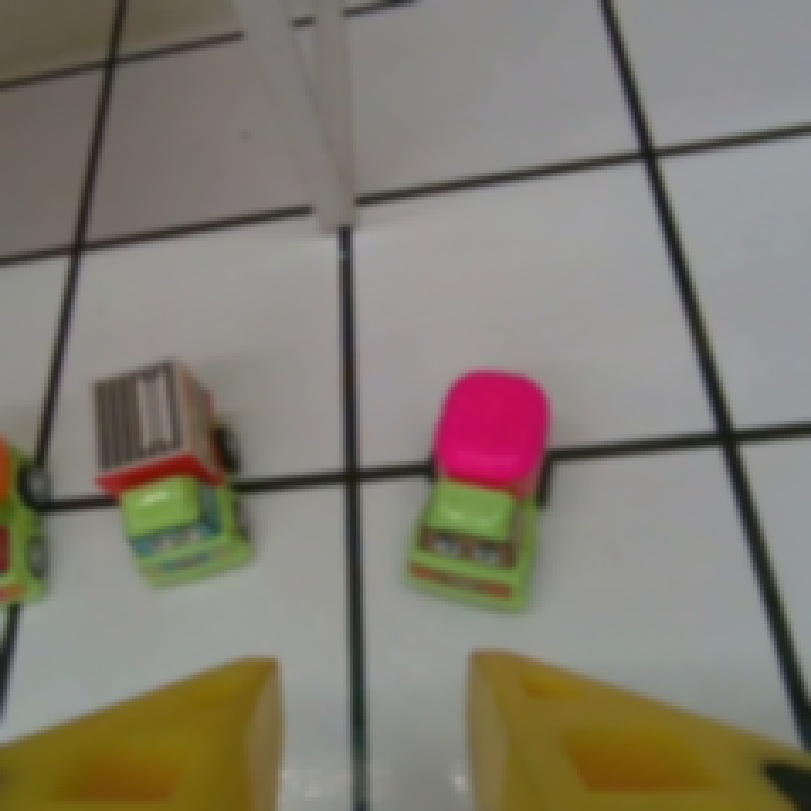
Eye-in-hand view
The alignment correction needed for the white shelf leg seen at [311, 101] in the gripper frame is 1.5 cm left and 6.2 cm up.
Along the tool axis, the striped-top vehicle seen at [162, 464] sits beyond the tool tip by 8.9 cm.
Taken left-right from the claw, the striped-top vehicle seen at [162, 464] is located 5.0 cm left.
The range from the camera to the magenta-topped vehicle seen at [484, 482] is 16.7 cm.
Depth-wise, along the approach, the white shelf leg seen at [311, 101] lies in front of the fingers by 14.8 cm.
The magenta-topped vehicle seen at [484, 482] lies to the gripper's right.
